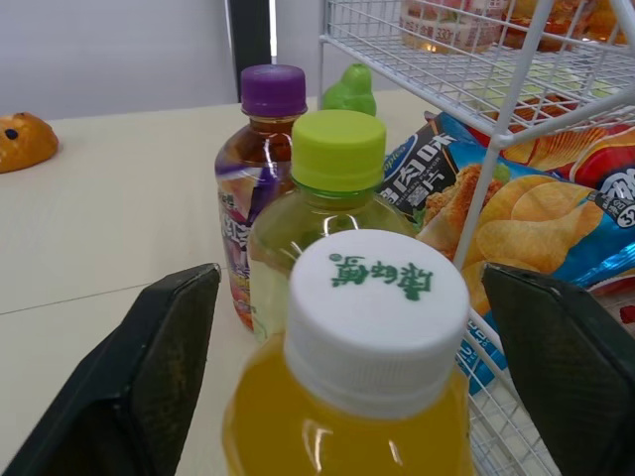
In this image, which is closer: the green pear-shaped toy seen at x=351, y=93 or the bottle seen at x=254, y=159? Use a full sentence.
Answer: Of the green pear-shaped toy seen at x=351, y=93 and the bottle seen at x=254, y=159, the lower depth value goes to the bottle.
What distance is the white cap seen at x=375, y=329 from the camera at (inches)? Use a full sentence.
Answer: Relative to the camera, the white cap seen at x=375, y=329 sits at a depth of 2.4 in.
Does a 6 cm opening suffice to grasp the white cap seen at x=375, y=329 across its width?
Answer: yes
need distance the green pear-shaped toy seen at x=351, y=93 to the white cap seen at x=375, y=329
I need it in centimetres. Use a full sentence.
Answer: The distance separating the green pear-shaped toy seen at x=351, y=93 and the white cap seen at x=375, y=329 is roughly 46.8 cm.
